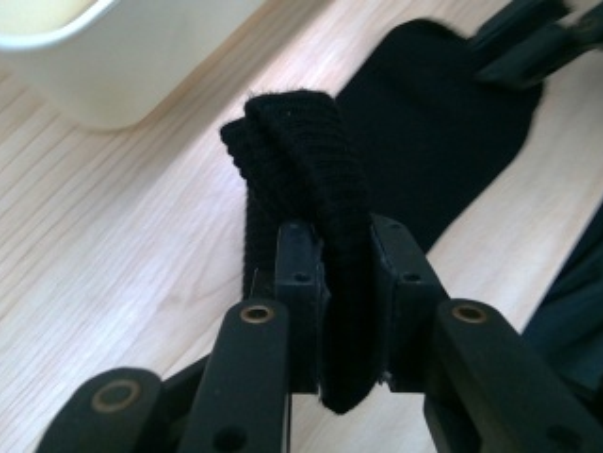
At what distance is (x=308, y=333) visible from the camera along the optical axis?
78mm

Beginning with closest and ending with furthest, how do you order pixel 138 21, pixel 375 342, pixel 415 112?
1. pixel 375 342
2. pixel 138 21
3. pixel 415 112

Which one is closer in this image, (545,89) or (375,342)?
(375,342)

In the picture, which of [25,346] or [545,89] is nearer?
[25,346]

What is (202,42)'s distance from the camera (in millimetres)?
177

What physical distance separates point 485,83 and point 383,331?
0.569 ft

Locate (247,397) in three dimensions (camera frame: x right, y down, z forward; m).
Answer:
(-0.007, 0.023, 0.054)

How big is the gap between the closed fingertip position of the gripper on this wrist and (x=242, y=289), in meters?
0.07

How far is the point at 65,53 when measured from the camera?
0.12 m

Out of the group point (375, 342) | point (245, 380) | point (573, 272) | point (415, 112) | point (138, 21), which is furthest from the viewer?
point (573, 272)

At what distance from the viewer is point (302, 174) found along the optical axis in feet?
0.33

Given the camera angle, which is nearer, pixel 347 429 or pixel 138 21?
pixel 138 21

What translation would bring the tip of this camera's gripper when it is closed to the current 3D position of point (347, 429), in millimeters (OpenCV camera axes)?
(11, 80, 63)

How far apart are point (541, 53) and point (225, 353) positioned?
0.20 m

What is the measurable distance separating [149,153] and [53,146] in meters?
0.04

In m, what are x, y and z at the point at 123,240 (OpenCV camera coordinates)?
(-0.078, 0.006, 0.179)

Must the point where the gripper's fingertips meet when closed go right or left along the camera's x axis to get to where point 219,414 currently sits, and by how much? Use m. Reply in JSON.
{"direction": "left", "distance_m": 0.019}

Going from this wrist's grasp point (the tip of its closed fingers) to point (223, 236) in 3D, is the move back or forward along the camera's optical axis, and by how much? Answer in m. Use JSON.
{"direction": "forward", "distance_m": 0.071}

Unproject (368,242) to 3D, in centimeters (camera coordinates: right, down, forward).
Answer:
(1.6, 0.4, 9.9)

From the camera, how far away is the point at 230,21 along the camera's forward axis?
0.18 meters

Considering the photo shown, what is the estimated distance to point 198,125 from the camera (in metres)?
0.19

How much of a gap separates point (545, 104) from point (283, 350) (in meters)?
0.22

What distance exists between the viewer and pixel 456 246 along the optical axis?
19.7cm

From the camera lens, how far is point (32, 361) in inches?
6.57

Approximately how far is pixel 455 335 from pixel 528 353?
0.01 m

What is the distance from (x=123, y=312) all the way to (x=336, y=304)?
4.61 inches

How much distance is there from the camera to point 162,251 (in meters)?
0.18
